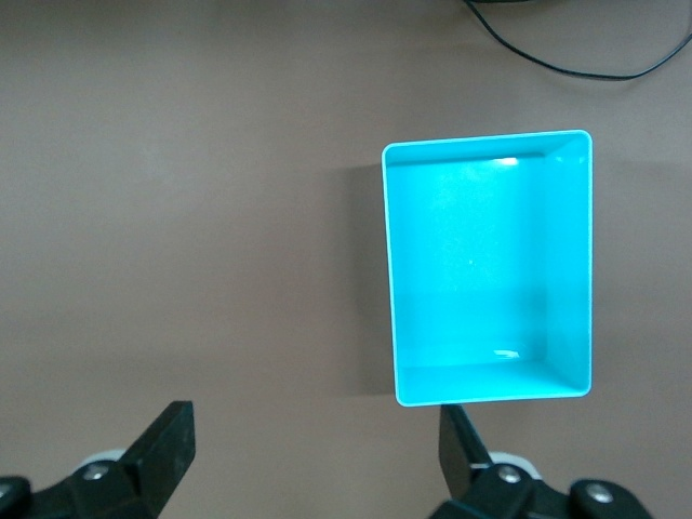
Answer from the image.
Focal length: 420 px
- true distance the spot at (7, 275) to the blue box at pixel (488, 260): 0.71 m
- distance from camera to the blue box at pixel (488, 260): 0.60 m
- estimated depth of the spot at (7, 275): 0.62 m
